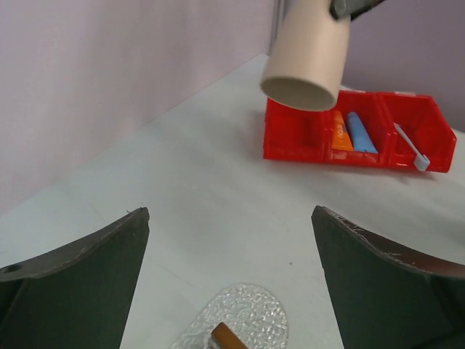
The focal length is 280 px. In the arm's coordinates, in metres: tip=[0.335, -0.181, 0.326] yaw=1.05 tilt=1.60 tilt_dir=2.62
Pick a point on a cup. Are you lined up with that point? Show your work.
Cup: at (302, 74)
Spot straight below the gripper: (239, 340)
Gap right in the image: about 0.064 m
Gap up in the image: about 0.152 m
Image right, in the arm's axes = (cos(yaw), sin(yaw)) = (cos(1.05), sin(1.05)) = (0.498, 0.867)
Image up, in the arm's axes = (-sin(yaw), cos(yaw)) = (-0.867, 0.498)
Move = gap right * image right + gap up * image up = 0.064 * (0.498, 0.867) + 0.152 * (-0.867, 0.498) = (-0.100, 0.131) m
Goal = tip + move = (0.335, -0.181) + (-0.100, 0.131) = (0.235, -0.050) m
Distance to move = sqrt((-0.100)^2 + 0.131^2) = 0.165 m
Lined up (within 0.02 m)? 0.165 >= 0.02, so no
